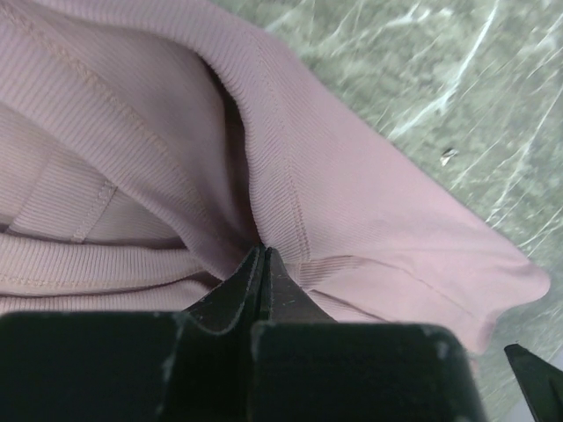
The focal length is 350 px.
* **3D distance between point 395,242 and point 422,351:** 0.204 m
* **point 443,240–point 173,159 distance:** 0.205 m
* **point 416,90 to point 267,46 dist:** 0.095 m
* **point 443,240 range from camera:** 0.254 m
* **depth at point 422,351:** 0.032 m
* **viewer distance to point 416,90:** 0.187 m
